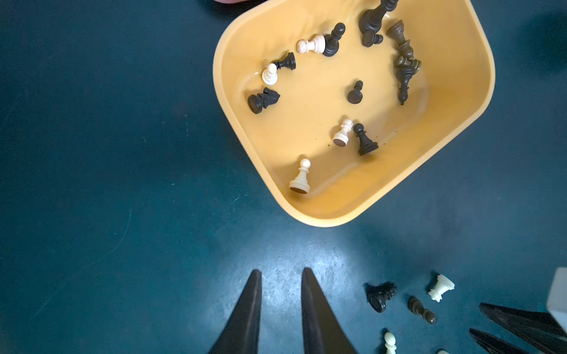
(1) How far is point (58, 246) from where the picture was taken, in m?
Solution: Maybe 0.169 m.
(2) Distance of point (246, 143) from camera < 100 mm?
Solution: no
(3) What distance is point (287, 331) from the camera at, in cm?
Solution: That's 20.4 cm.
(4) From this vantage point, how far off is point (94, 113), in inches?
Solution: 7.0 in from the camera.
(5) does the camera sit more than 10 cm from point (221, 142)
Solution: yes
